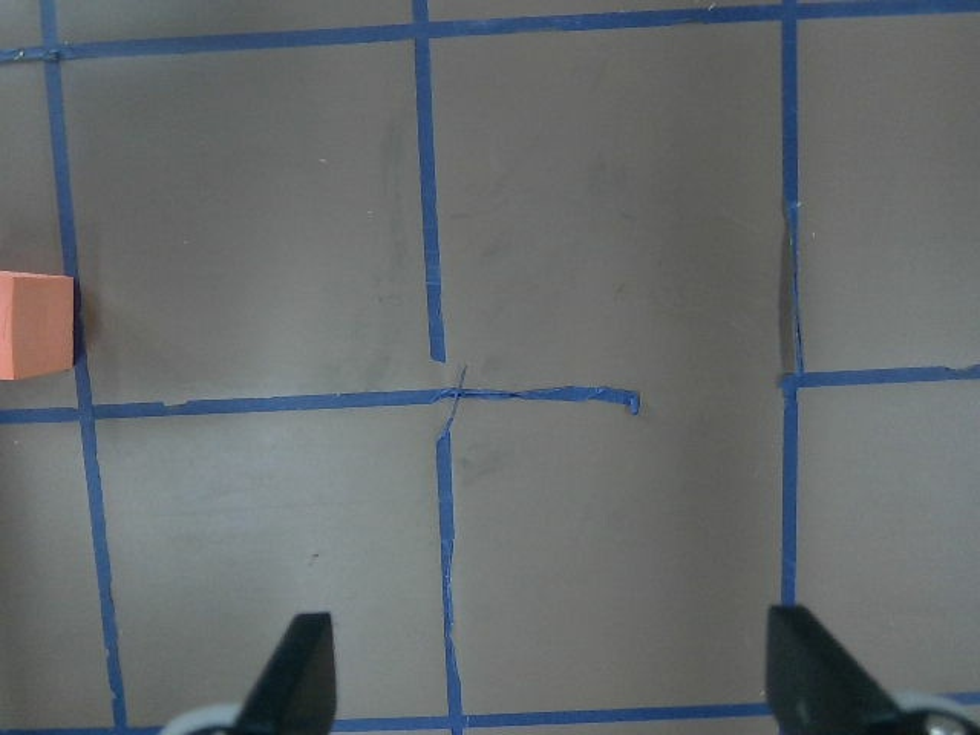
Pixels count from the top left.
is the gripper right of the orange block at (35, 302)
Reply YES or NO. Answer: YES
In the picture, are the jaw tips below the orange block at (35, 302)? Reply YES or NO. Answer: YES.
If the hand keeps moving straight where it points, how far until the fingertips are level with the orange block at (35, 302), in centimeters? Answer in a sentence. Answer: The fingertips would come level with the orange block at (35, 302) after a forward move of 28.3 cm.
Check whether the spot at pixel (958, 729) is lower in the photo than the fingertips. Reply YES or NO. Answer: YES.
